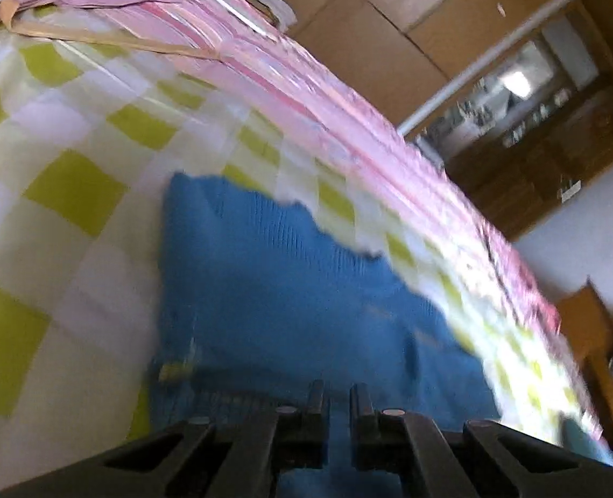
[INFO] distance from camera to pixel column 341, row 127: 0.765 meters.
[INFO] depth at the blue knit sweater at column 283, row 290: 0.268 meters.
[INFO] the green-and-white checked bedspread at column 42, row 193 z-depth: 0.194 meters.
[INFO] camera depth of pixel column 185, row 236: 0.229 meters.
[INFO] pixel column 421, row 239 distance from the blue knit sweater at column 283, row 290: 0.409 meters.
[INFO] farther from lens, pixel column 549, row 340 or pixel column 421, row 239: Pixel column 549, row 340.
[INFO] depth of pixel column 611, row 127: 2.174 meters.
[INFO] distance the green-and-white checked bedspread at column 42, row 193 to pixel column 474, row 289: 0.709 meters.
